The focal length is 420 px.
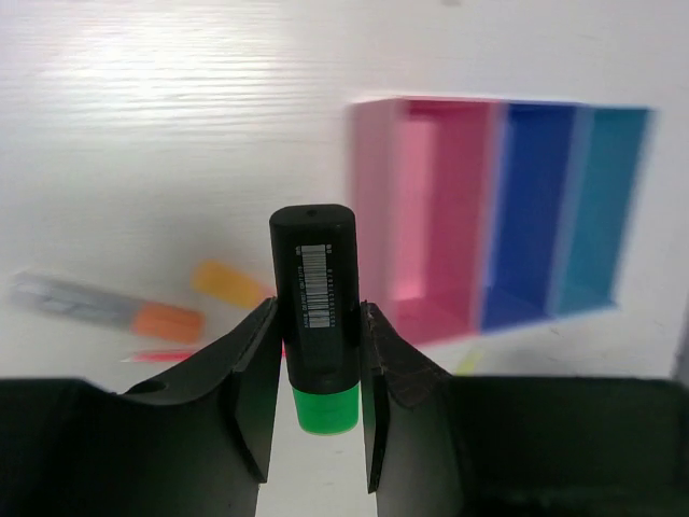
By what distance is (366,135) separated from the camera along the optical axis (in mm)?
288

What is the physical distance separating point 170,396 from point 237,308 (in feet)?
0.846

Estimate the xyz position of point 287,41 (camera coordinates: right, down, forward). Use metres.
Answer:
(-0.032, -0.147, 0.280)

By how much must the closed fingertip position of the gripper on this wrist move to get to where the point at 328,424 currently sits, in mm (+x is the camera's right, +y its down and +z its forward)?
(3, 41, 1)

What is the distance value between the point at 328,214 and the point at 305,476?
1.113ft

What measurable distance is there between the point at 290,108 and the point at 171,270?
0.140 m

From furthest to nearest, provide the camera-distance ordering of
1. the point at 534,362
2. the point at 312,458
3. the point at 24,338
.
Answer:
the point at 534,362, the point at 312,458, the point at 24,338

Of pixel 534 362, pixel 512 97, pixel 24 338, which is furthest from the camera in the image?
pixel 534 362

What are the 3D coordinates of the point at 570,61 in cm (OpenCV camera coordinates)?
(20.5, -17.6, 36.6)

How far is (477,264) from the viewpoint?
303 mm

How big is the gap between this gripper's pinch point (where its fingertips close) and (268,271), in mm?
177

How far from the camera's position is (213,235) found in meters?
0.298

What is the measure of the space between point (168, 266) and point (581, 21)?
0.395 metres

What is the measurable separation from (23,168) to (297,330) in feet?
0.720

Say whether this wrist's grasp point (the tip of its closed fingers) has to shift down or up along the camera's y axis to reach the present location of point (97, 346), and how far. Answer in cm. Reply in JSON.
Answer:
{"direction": "down", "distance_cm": 4.1}

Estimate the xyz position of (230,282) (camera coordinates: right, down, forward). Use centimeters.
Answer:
(-7.5, 1.4, 29.9)

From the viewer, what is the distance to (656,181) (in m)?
0.451

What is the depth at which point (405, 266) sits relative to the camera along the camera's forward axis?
0.359 metres

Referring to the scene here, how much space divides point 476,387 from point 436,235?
317mm

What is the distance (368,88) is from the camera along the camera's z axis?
0.308m

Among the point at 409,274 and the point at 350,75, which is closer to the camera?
the point at 350,75

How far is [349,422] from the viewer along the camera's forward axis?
0.502 feet

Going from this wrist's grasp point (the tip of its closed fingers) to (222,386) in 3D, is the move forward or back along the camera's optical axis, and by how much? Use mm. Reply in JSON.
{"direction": "back", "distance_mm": 69}

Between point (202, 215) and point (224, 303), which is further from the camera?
point (224, 303)

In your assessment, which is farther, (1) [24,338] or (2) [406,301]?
(2) [406,301]

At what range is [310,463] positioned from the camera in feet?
1.271

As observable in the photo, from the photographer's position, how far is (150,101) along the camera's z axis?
10.27 inches
